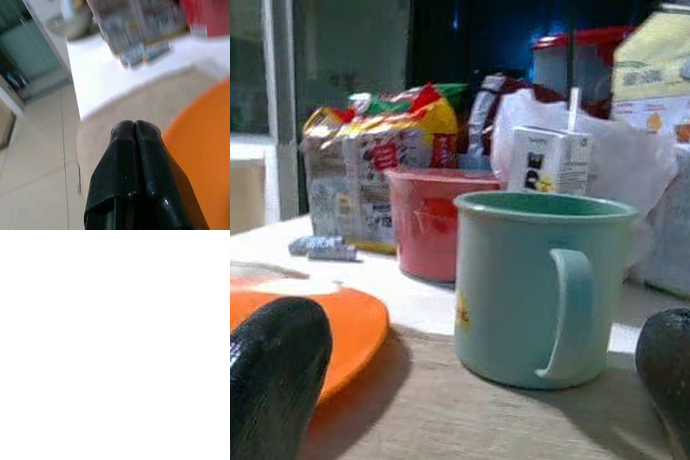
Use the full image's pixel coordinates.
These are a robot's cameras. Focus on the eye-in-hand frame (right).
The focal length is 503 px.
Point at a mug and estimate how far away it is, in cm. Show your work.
Position in the image: (531, 292)
Edges: (456, 284), (617, 297)
Apparent span = √((617 − 456)² + (297 − 284)²) = 162 px
Physical span ≈ 7.4 cm
Depth = focal length × physical span / apparent span = 503 × 7.4 / 162 = 23.0 cm
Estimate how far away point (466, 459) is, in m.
0.18
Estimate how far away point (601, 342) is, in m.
0.23
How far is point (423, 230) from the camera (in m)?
0.39
